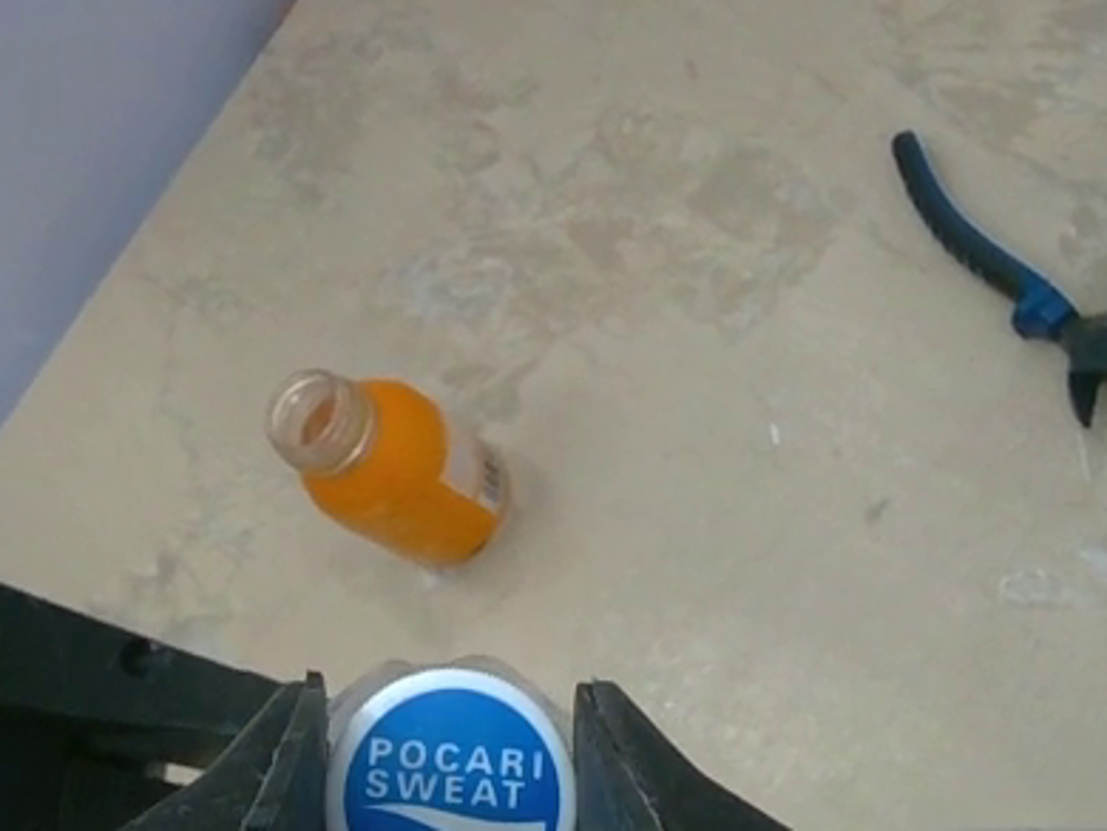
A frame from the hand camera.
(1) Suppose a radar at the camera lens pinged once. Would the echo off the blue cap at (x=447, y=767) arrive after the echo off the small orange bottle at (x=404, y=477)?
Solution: No.
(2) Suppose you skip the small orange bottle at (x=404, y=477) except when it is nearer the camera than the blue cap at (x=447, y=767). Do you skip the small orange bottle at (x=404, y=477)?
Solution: Yes.
